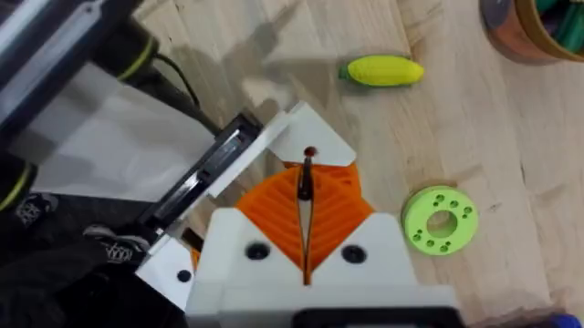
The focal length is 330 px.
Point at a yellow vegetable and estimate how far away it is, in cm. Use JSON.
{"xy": [383, 69], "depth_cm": 34.3}
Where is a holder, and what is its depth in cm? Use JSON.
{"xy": [518, 33], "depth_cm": 29.3}
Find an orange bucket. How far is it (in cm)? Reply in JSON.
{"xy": [538, 28], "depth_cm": 26.6}
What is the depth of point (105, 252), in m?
1.394
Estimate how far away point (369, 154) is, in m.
0.394
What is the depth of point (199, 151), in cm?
19.9
